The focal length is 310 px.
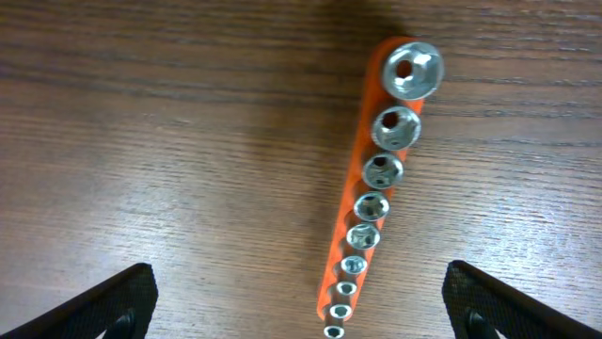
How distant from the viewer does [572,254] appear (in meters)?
0.127

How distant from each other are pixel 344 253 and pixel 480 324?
46 millimetres

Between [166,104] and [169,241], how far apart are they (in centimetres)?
6.4

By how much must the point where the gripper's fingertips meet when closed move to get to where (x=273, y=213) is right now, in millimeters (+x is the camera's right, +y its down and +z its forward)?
(-11, -15, 35)

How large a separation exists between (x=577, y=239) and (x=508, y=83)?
7.6 cm

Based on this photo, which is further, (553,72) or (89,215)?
(89,215)

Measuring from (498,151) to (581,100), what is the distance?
29mm

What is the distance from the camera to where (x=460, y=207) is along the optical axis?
0.122 metres

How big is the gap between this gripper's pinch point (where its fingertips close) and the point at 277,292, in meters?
0.061

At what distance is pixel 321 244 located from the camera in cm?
13.5

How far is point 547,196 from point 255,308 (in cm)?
13.9

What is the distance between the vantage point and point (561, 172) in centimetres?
11.3

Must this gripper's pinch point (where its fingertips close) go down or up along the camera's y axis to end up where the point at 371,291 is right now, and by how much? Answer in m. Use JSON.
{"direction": "down", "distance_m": 0.024}

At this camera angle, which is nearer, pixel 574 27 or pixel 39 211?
pixel 574 27

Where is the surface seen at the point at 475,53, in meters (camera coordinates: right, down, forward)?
(0.056, -0.038, 0.098)

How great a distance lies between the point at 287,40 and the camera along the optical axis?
10.1cm

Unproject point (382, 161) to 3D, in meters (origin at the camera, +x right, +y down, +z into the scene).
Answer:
(0.025, -0.003, 0.096)

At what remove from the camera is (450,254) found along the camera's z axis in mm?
132

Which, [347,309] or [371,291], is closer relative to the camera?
[347,309]

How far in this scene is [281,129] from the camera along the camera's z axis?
114 mm

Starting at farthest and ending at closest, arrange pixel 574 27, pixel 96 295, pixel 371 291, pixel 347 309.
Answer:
pixel 371 291 → pixel 347 309 → pixel 574 27 → pixel 96 295

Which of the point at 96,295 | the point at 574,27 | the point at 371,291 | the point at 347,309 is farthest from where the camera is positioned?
the point at 371,291

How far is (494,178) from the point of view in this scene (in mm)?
116

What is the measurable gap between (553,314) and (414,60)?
2.57 inches

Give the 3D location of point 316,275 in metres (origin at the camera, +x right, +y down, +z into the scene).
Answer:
(0.007, 0.049, 0.142)

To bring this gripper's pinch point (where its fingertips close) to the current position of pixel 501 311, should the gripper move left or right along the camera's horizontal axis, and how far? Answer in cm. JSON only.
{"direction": "right", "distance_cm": 4.7}

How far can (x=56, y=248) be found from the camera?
14.9 cm
